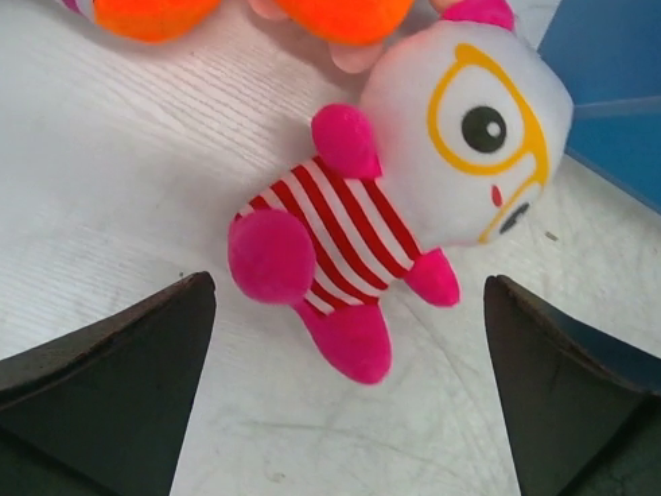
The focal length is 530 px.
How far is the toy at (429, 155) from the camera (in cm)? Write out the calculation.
Actual span ~ 16.7 cm
Edges: (299, 315), (522, 42)
Span in pixels = sqrt((522 - 299)**2 + (315 - 42)**2) = 353 px
Depth = focal length * actual span / span in pixels = 530 * 16.7 / 353 = 25.1 cm
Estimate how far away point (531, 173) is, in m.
0.246
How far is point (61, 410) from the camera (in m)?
0.076
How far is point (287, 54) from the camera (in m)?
0.286
